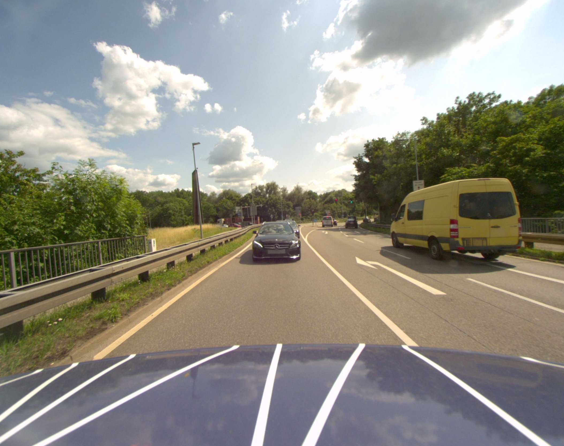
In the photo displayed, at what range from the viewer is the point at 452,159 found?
69.3ft

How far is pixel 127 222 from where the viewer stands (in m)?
9.56

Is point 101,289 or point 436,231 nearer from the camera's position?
point 101,289

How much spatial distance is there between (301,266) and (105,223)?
7186 millimetres

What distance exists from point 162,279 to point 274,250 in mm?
3726

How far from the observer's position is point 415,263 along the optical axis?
29.4ft

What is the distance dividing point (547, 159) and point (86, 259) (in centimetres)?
2443

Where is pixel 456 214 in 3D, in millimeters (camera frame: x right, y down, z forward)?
(5201, -256, 7298)

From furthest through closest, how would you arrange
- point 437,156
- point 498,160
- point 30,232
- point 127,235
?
point 437,156 → point 498,160 → point 127,235 → point 30,232

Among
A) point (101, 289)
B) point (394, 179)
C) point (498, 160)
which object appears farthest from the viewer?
point (394, 179)

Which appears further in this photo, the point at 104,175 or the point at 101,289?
the point at 104,175

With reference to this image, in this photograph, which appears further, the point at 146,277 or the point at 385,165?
the point at 385,165

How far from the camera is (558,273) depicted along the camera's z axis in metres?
6.92

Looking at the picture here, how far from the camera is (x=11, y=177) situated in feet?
32.6

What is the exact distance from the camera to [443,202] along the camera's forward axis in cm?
807

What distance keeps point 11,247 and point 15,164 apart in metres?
6.18

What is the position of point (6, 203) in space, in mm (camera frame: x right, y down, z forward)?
(-9331, -662, 8218)

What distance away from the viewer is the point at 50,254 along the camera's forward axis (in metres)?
6.82

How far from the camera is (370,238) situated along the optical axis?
20225 millimetres

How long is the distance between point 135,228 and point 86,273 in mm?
2456

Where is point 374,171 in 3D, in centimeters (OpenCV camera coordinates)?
(1234, -683, 3235)

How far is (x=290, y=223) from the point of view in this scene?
70.3 ft

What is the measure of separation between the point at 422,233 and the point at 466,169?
14.6m
